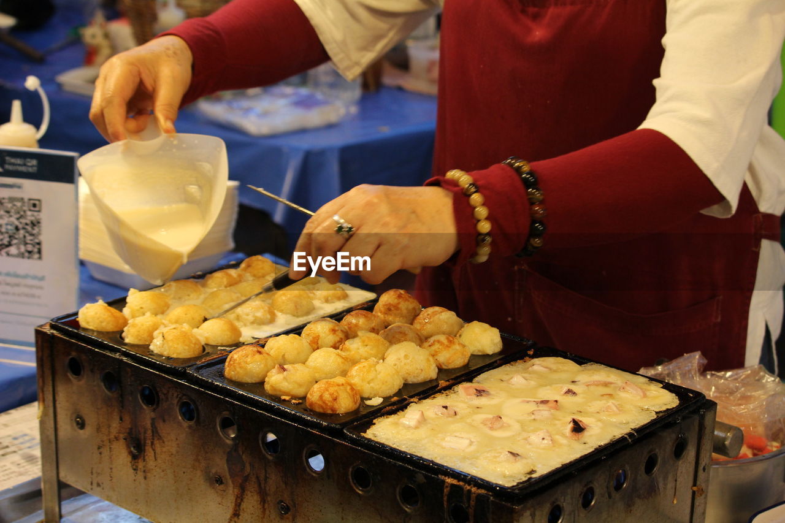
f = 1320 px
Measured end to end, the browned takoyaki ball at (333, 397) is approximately four centimetres.
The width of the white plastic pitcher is fourteen centimetres.
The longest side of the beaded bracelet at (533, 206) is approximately seven centimetres.
